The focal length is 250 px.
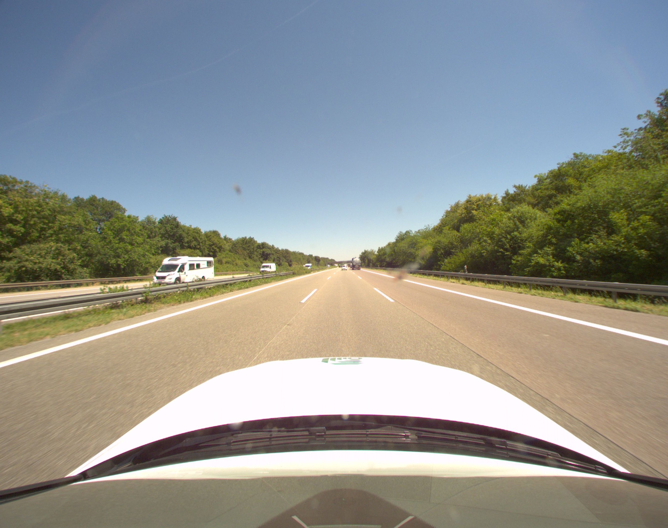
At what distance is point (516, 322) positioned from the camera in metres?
6.28

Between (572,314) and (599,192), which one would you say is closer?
(572,314)

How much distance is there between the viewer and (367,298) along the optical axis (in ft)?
36.9

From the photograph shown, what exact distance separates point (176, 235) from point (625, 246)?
65.4 metres

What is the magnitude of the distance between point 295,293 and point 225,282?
6.02m

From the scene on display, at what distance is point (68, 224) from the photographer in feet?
111

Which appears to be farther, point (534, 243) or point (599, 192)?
point (534, 243)

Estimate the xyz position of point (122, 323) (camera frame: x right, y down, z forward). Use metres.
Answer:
(-6.11, 1.69, 7.06)

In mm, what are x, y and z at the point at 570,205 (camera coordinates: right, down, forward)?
(15524, -3775, 16767)

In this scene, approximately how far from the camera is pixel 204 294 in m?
13.1

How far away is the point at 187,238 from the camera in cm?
5761

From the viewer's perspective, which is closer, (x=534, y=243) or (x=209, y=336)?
(x=209, y=336)

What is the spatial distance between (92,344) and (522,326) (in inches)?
369

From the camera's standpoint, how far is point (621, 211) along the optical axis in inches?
577

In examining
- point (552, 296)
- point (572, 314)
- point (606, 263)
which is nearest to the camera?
point (572, 314)

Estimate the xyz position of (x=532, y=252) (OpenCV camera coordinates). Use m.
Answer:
(13.71, -0.68, 17.65)

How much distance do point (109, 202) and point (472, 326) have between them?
62458 mm

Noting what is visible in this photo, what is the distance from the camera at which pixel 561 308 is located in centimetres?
801

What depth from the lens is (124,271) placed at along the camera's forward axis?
37858 millimetres

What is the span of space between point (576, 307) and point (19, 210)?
5292 cm

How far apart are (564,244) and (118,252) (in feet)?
162

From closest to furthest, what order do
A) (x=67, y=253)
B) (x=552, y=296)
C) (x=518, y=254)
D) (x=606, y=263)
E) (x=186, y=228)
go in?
(x=552, y=296)
(x=606, y=263)
(x=518, y=254)
(x=67, y=253)
(x=186, y=228)

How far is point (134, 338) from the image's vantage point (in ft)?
18.0
